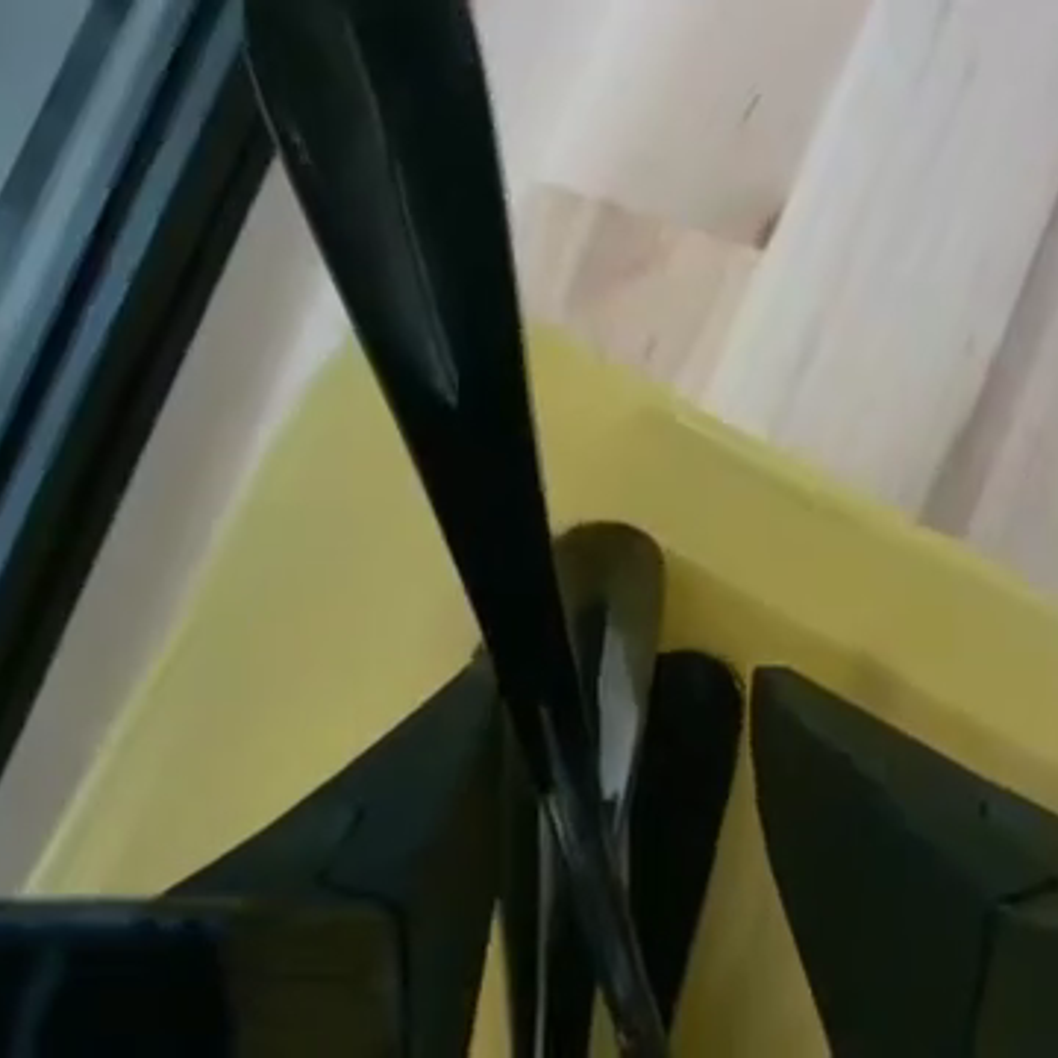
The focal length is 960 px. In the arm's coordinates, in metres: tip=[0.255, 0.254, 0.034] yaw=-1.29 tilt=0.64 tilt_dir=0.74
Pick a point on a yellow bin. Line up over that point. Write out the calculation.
Yellow bin: pixel (918, 601)
Where the gripper would land: (631, 703)
Gap right in the picture ≈ 0.034 m
Gap up in the picture ≈ 0.015 m
Picture right, in the arm's axes = (cos(yaw), sin(yaw)) = (cos(-1.29), sin(-1.29)) = (0.277, -0.961)
Picture up, in the arm's axes = (-sin(yaw), cos(yaw)) = (0.961, 0.277)
Move = gap right × picture right + gap up × picture up = 0.034 × (0.277, -0.961) + 0.015 × (0.961, 0.277) = (0.024, -0.029) m
Goal = tip + move = (0.255, 0.254) + (0.024, -0.029) = (0.279, 0.225) m
Distance to move = √(0.024² + (-0.029)²) = 0.038 m
Already lined up (within 0.02 m)? 0.038 ≥ 0.02, so no
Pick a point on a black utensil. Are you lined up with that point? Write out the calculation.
Black utensil: pixel (451, 354)
Where the gripper would land: (631, 703)
Gap right in the picture ≈ 0.002 m
Gap up in the picture ≈ 0.019 m
Picture right, in the arm's axes = (cos(yaw), sin(yaw)) = (cos(-1.29), sin(-1.29)) = (0.277, -0.961)
Picture up, in the arm's axes = (-sin(yaw), cos(yaw)) = (0.961, 0.277)
Move = gap right × picture right + gap up × picture up = 0.002 × (0.277, -0.961) + 0.019 × (0.961, 0.277) = (0.019, 0.003) m
Goal = tip + move = (0.255, 0.254) + (0.019, 0.003) = (0.274, 0.257) m
Distance to move = √(0.019² + 0.003²) = 0.019 m
Lined up (within 0.02 m)? 0.019 < 0.02, so yes
